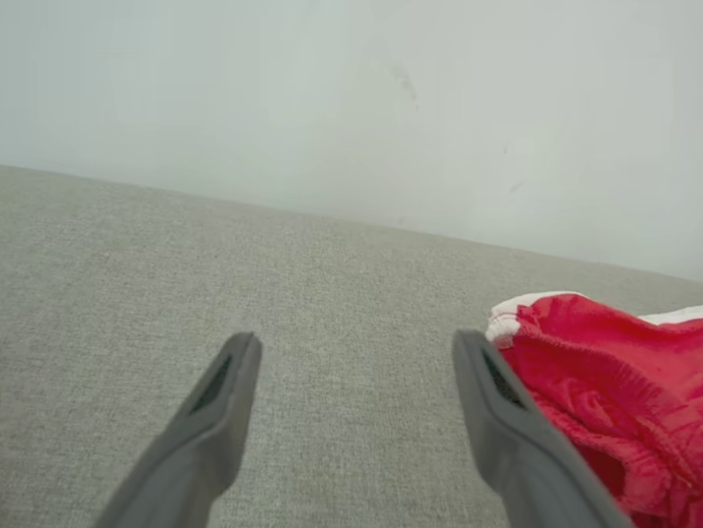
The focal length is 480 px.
Would you say pixel (625, 238) is behind pixel (37, 0), depth-wise, from the camera's view? Return a boolean.

true

Would you say pixel (181, 348) is behind pixel (629, 52), depth-wise, from the camera's view? Return a boolean.

false

Camera distance of the pale wall near (347, 60)?

47 cm

What distance separates the pale wall near (347, 60) from pixel (629, 52)?

29 cm

